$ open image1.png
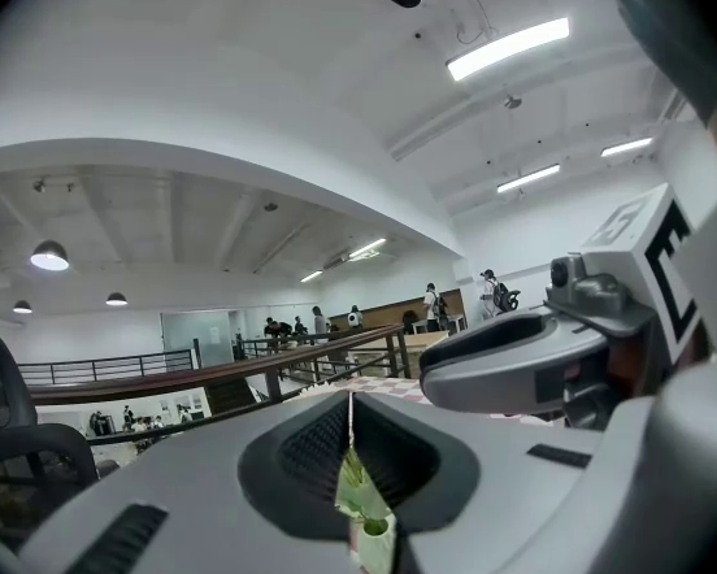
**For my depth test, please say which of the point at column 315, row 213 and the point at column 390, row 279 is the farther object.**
the point at column 390, row 279

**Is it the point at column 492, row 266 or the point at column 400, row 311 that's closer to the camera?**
the point at column 492, row 266

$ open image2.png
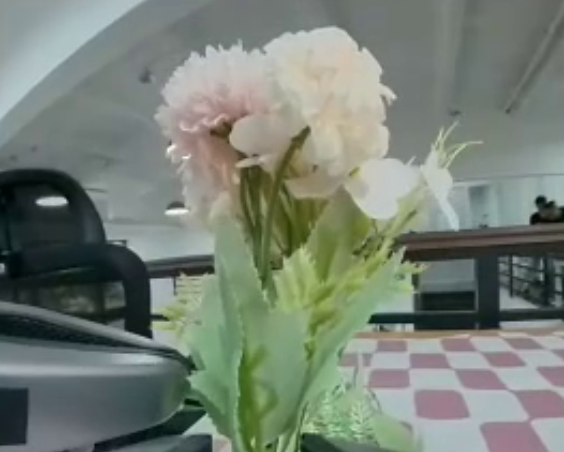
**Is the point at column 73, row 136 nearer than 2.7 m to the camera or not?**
no

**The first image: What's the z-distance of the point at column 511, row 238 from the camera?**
3.90 m

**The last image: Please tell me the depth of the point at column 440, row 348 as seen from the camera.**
0.56 m

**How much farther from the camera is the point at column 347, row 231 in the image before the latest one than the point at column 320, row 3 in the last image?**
1.67 m

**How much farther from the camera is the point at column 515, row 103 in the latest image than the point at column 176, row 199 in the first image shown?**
2.22 m

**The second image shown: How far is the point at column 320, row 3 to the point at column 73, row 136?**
3.83 m

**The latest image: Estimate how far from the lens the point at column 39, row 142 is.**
4.27 m

